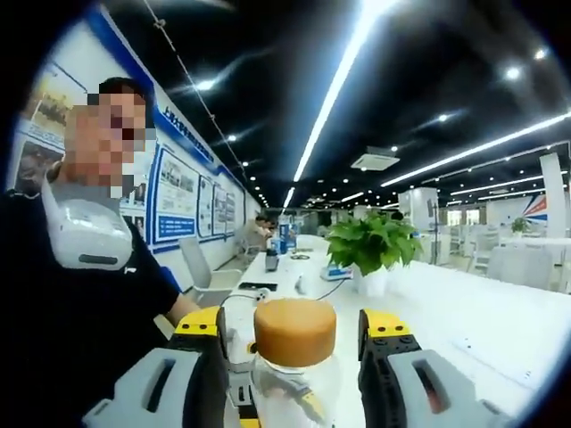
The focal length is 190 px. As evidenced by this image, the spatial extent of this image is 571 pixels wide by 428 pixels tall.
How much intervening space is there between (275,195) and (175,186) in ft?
12.92

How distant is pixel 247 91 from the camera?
2.14 metres

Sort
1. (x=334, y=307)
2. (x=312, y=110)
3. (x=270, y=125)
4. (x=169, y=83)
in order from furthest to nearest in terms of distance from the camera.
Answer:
(x=270, y=125)
(x=312, y=110)
(x=169, y=83)
(x=334, y=307)

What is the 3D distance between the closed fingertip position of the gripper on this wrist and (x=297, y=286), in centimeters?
66.0

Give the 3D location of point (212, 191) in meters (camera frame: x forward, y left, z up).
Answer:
(3.568, 1.635, 0.571)

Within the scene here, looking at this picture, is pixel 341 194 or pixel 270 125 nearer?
pixel 270 125

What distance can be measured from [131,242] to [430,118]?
3609 millimetres

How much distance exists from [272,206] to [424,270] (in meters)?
5.23

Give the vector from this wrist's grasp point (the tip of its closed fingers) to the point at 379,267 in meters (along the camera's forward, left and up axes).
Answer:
(0.442, -0.278, -0.108)

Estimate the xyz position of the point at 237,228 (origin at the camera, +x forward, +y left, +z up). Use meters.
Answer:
(5.428, 1.641, -0.281)

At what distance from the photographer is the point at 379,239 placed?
22.35 inches

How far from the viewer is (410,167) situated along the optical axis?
12.962 feet

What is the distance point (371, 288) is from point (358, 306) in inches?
4.83

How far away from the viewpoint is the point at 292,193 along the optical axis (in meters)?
5.90

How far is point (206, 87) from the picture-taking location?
1.91 metres

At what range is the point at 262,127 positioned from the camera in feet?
10.21

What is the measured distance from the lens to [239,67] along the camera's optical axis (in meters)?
1.66

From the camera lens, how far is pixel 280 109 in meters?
2.58

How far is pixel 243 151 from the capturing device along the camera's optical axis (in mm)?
4063

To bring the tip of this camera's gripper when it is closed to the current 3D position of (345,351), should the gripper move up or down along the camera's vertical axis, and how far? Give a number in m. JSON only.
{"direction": "down", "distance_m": 0.221}

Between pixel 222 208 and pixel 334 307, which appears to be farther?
pixel 222 208

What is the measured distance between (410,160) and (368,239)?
13.926ft

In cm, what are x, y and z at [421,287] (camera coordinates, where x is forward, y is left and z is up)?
(63.3, -55.1, -29.4)

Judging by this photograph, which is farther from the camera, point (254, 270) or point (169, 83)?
point (169, 83)

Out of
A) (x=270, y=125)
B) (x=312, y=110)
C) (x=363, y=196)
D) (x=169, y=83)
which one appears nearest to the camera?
(x=169, y=83)

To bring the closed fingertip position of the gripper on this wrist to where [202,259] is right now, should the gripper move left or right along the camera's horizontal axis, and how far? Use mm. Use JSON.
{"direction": "left", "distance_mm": 754}

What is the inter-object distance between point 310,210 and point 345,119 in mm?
3237
